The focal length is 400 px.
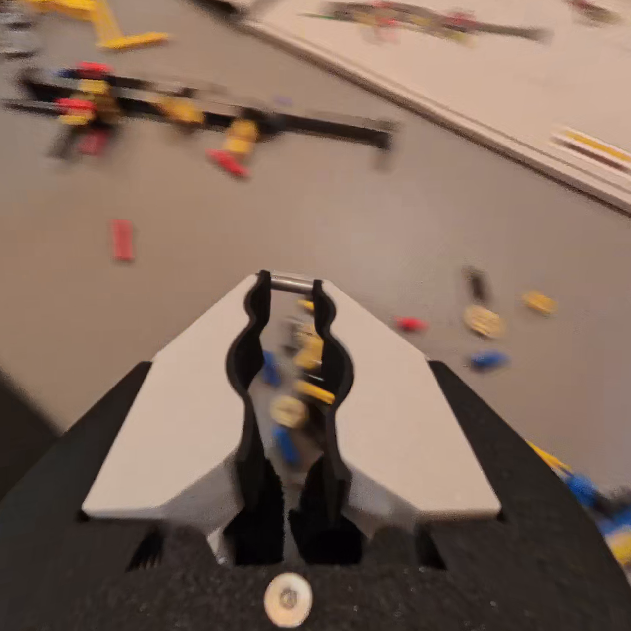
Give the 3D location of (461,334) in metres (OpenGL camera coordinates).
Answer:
(0.070, -0.010, -0.196)

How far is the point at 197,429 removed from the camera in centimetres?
7.6

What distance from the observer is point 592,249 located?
21.4 cm

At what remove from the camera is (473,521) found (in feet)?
0.207

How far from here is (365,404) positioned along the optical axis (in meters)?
0.084

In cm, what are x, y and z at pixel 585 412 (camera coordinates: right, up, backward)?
(12.1, -4.5, -18.5)

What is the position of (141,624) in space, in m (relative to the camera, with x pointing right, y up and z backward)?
(-0.021, -0.037, -0.045)

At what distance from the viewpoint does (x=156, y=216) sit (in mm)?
213

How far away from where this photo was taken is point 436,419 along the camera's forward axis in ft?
0.264

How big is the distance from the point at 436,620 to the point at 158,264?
19.3 centimetres

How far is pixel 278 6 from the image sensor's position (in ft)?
0.862

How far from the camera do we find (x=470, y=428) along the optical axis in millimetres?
79

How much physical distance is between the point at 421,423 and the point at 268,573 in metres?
0.041

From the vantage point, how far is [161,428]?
7.6 centimetres
